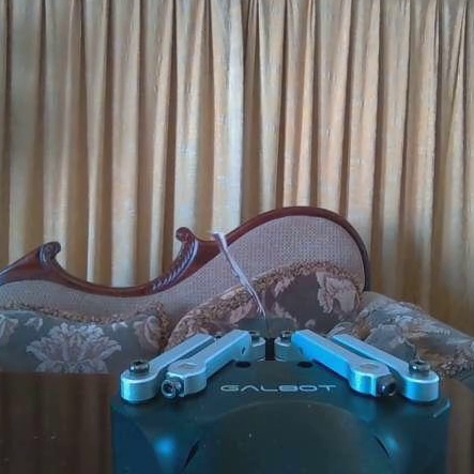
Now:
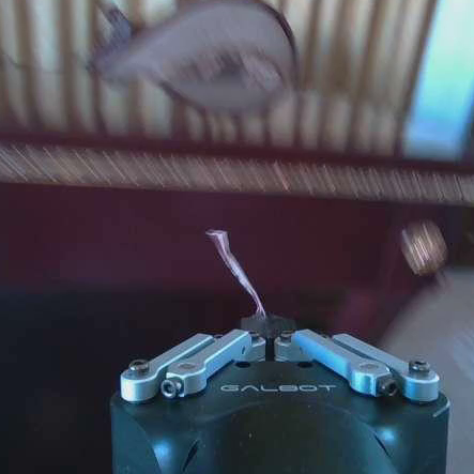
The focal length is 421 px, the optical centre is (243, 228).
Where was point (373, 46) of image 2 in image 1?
[441, 233]
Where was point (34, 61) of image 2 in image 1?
[112, 277]
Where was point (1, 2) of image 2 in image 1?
[87, 228]
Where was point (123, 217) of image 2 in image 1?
out of view
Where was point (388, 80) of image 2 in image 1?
[464, 264]
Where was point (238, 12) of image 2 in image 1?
[305, 225]
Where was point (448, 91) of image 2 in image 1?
out of view
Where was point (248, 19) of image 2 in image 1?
[316, 231]
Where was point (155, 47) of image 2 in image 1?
[226, 264]
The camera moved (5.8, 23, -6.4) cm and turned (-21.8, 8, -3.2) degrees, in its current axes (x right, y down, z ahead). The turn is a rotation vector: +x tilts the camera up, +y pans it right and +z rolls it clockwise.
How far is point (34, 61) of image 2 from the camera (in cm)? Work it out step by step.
Match in image 1: (112, 277)
Lens distortion: small
Without the rotation = (112, 277) rotated by (21.8, -8, 3.2) degrees = (40, 102)
Shift in y = 102 - 61 = 41 px
Pixels from centre = 102 - 228 = -126 px
Depth = (focal length * move down - pixels from centre * move ahead) / shift = (421 * 23 - (-126) * (-6.4)) / 41 = (9683 - 806.4) / 41 = 8876.6 / 41 = 216.5 cm
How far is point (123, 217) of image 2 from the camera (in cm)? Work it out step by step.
Match in image 1: out of view, so can't triangulate
Estimated depth ~ 38.6 cm
